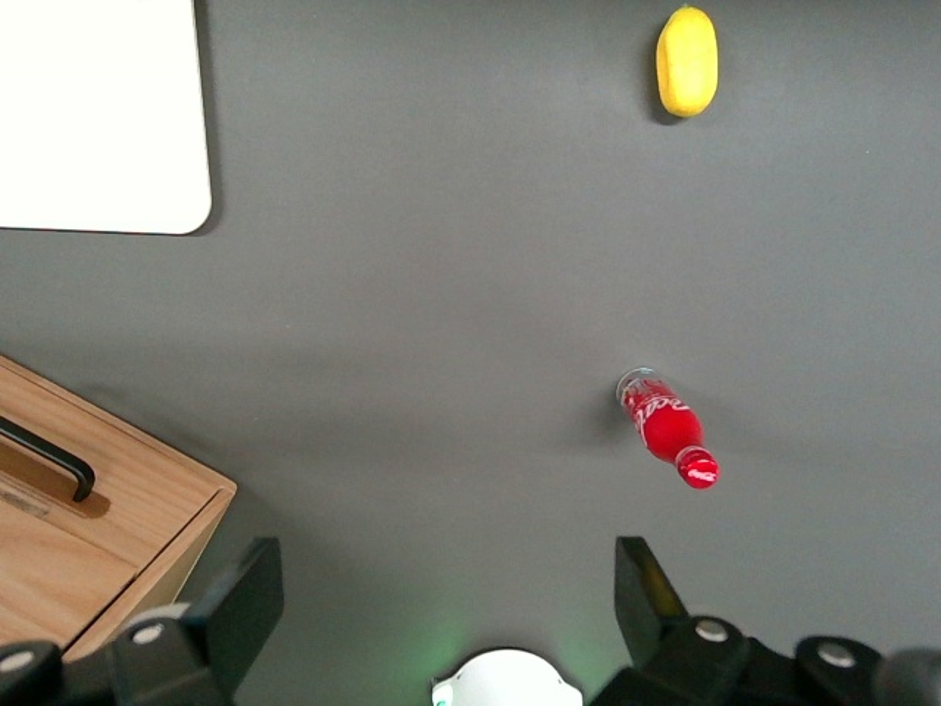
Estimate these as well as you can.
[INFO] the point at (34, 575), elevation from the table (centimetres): 20.9
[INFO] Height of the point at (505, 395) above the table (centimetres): 0.0
